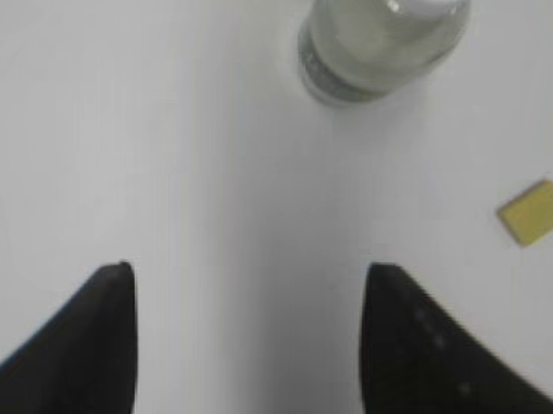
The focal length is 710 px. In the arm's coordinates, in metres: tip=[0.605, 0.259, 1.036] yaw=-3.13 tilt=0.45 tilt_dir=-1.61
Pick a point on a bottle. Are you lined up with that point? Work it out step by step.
Bottle: pixel (391, 6)
Going straight down, the gripper lands at: (227, 224)
Offset right in the picture ~ 0.052 m
Offset up in the picture ~ 0.081 m
Picture right, in the arm's axes = (cos(yaw), sin(yaw)) = (cos(-3.13), sin(-3.13)) = (-1.000, -0.012)
Picture up, in the arm's axes = (-sin(yaw), cos(yaw)) = (0.012, -1.000)
Move = offset right * picture right + offset up * picture up = 0.052 * (-1.000, -0.012) + 0.081 * (0.012, -1.000) = (-0.051, -0.082) m
Goal = tip + move = (0.605, 0.259) + (-0.051, -0.082) = (0.554, 0.177) m
Length of the move = sqrt((-0.051)**2 + (-0.082)**2) = 0.097 m
Lined up (within 0.02 m)? 0.097 >= 0.02, so no
